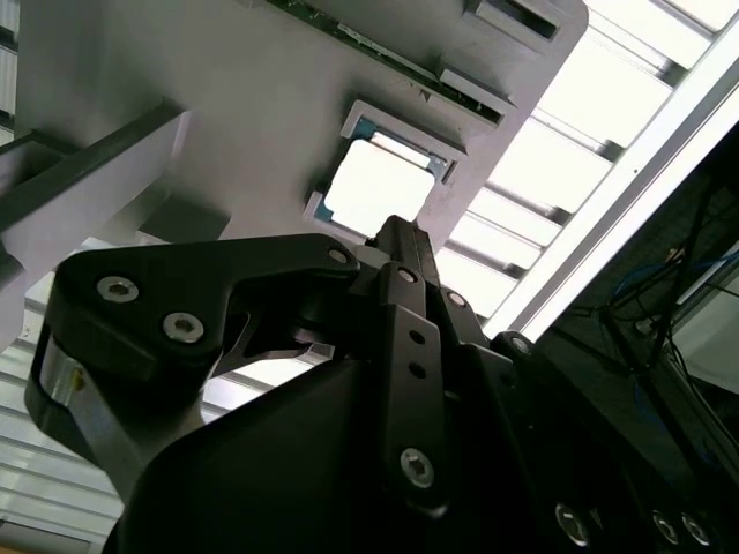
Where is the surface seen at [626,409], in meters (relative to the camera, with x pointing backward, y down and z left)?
(-1.523, 0.457, -0.868)

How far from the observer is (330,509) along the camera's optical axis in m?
0.062

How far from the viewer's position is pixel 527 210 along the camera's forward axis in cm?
24.3

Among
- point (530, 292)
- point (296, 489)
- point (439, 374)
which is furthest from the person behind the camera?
point (530, 292)

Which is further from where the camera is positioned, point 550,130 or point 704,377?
point 704,377

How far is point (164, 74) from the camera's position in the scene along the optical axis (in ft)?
0.671

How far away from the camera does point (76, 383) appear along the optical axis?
7.6 centimetres

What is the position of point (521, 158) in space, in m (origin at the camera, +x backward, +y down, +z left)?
(-0.226, -0.057, -0.076)

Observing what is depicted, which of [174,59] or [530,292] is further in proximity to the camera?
[530,292]

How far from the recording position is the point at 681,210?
1133 mm

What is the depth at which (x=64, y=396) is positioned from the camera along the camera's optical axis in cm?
8.0

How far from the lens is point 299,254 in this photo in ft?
0.367

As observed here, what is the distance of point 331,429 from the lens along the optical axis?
7.4 centimetres

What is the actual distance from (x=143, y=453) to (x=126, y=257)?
3.7 cm

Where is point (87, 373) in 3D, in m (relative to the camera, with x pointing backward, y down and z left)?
(-0.073, 0.016, 0.045)

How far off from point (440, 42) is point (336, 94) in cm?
5.0

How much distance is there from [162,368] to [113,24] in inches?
7.50

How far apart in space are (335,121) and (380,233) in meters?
0.080

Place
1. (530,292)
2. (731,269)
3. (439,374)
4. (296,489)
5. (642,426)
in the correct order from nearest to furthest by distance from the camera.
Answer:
(296,489) < (439,374) < (530,292) < (731,269) < (642,426)

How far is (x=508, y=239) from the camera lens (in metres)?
0.253

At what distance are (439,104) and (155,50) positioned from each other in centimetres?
12.8

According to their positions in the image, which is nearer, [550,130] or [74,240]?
[74,240]

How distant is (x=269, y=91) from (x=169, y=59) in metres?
0.046
